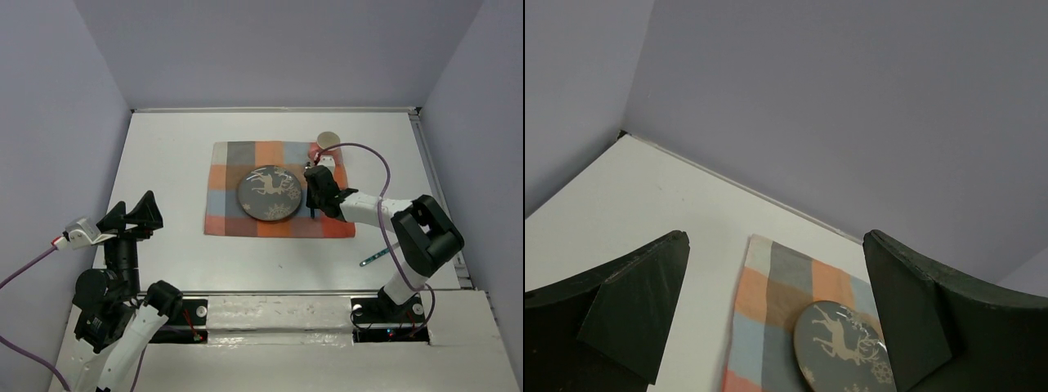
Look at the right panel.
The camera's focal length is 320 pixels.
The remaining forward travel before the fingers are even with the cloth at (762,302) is 0.13 m.
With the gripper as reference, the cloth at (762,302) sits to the left.
